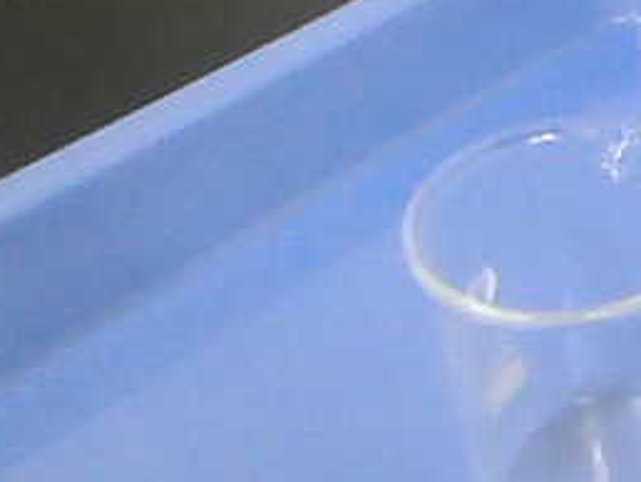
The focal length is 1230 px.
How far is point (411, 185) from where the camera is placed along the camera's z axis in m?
0.284

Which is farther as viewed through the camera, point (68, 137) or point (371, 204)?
point (68, 137)

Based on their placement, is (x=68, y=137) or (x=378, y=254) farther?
(x=68, y=137)

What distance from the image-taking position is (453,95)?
0.971 feet

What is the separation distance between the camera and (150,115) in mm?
270

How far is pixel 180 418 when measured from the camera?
0.233 metres

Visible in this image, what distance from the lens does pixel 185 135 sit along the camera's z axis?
0.867ft

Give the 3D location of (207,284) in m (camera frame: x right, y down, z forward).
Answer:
(-0.023, 0.009, 0.265)

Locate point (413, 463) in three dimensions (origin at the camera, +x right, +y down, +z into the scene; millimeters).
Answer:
(16, 39, 213)

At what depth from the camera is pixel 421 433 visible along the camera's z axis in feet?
0.715

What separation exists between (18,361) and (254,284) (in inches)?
1.89

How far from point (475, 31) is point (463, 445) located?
0.121 metres

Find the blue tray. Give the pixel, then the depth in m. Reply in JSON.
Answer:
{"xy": [6, 267], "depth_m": 0.250}

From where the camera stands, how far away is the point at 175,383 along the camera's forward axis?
24.1 centimetres

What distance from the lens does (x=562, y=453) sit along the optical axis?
7.70 inches

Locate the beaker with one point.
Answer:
[570,354]

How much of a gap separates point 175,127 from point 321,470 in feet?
0.280

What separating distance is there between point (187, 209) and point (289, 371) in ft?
0.159

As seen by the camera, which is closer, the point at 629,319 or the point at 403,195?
the point at 629,319
